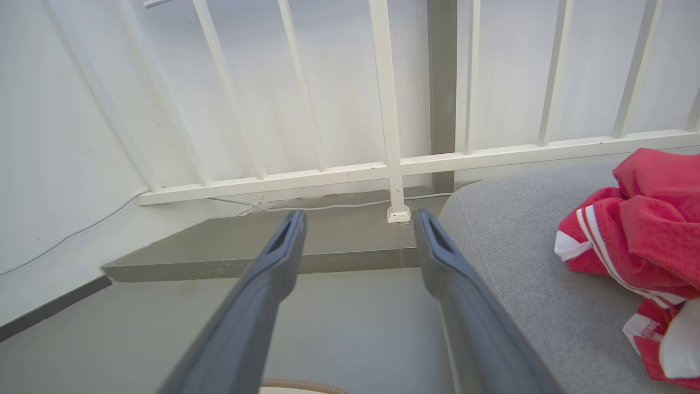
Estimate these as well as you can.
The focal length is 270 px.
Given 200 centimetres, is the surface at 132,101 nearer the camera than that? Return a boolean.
true
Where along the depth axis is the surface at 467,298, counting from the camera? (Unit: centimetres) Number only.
7.0
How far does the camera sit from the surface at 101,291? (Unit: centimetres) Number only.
88.2
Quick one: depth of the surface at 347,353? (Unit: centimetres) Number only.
57.6
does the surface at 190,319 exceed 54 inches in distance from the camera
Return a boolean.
false
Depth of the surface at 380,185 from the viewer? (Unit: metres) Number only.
0.992
